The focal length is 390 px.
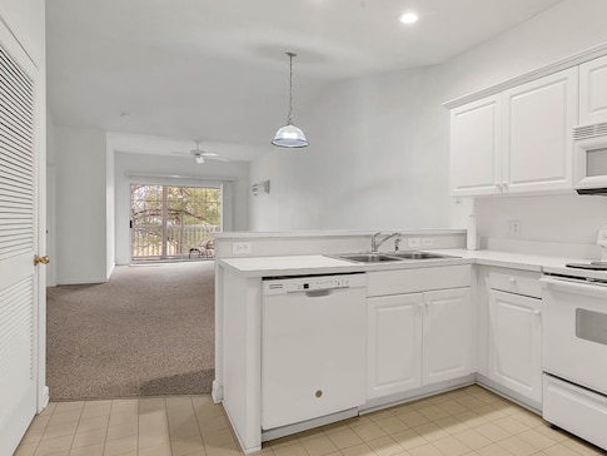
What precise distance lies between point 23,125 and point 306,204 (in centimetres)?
470

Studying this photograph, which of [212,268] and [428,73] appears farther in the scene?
[212,268]

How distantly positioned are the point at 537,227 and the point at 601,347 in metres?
1.13

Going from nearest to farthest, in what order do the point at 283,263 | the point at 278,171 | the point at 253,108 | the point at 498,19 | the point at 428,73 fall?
the point at 283,263, the point at 498,19, the point at 428,73, the point at 253,108, the point at 278,171

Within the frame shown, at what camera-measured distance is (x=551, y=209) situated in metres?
2.63

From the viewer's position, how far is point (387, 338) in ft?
7.44

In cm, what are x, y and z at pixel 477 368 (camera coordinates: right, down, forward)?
(119, 96, 257)

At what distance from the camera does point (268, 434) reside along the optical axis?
2032 millimetres

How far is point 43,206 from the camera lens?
8.22 feet

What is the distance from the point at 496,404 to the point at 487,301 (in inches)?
24.8

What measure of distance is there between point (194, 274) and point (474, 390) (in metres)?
6.18

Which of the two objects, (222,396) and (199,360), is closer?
(222,396)

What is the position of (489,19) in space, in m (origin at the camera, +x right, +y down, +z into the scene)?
(1.44, -1.61, 2.88)

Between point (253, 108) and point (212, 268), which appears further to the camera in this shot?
point (212, 268)

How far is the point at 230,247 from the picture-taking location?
2.43 meters

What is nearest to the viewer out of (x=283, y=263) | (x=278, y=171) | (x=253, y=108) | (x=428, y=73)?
(x=283, y=263)

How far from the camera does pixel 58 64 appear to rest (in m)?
4.55

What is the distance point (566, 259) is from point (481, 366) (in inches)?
35.0

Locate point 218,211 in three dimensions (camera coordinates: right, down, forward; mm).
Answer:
(-2238, -454, 10511)

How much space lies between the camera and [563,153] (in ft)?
7.43

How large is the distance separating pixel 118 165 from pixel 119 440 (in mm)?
8300

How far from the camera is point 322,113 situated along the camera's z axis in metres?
5.74

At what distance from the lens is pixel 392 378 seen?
2.29 metres
